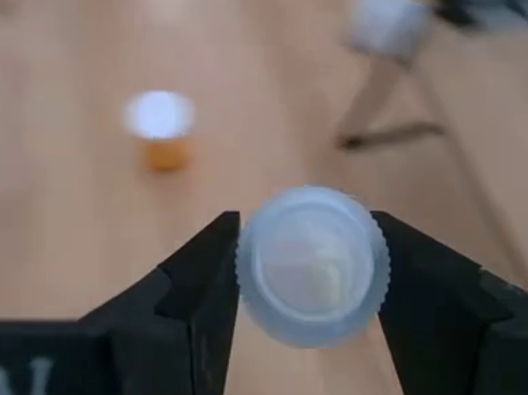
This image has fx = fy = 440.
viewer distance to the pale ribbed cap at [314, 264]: 0.092 m
